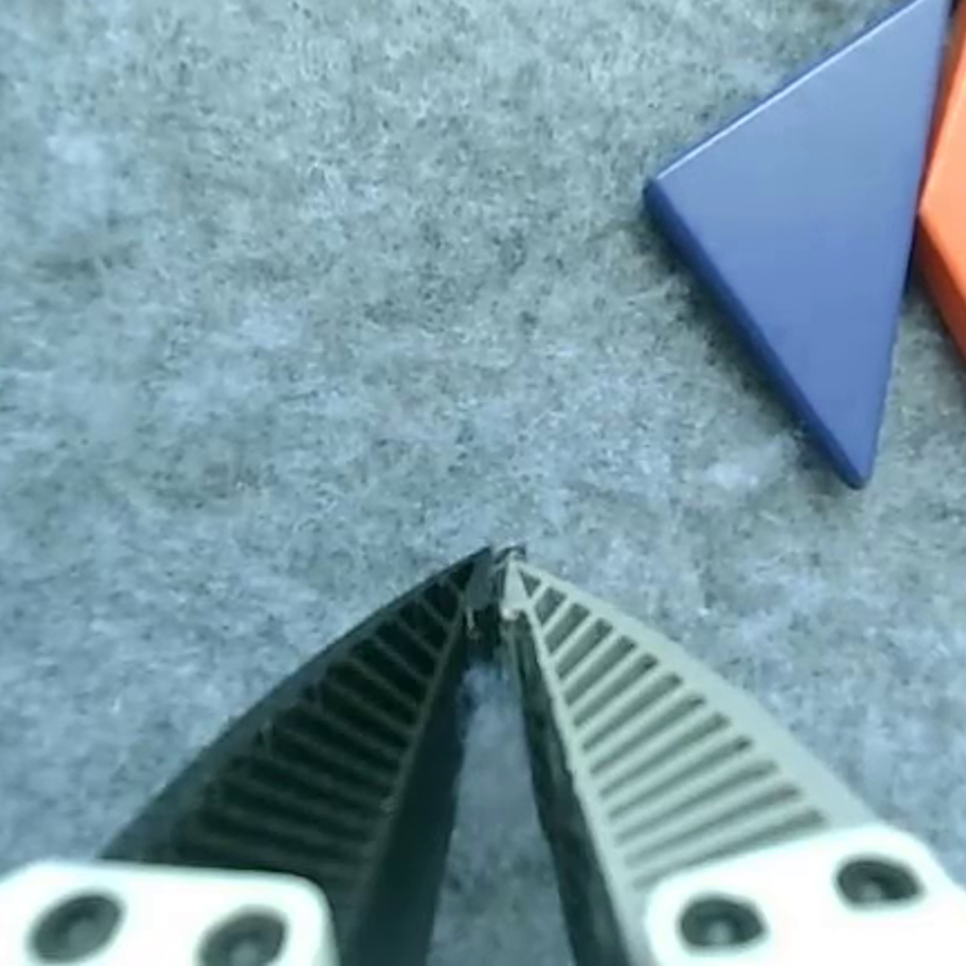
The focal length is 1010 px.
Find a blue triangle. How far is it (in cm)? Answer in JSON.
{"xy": [817, 249], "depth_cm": 12.5}
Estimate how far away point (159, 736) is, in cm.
12.9
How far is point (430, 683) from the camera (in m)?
0.103
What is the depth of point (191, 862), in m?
0.079
